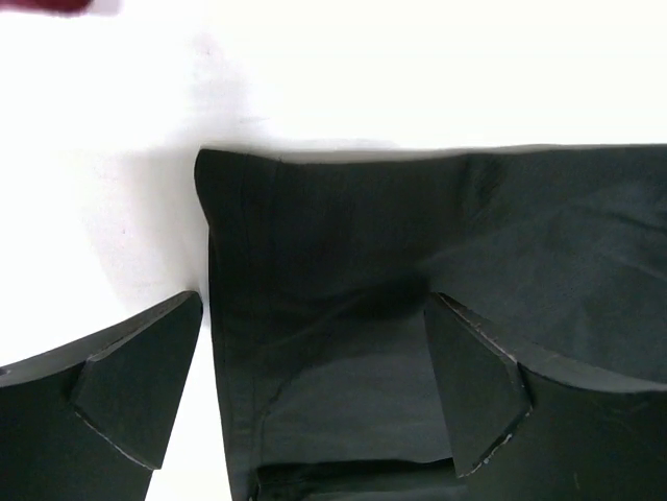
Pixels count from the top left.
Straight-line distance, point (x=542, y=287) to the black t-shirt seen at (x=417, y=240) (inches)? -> approximately 2.6 inches
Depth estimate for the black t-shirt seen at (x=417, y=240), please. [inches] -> approximately 5.6 inches
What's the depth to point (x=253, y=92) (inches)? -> approximately 4.0 inches
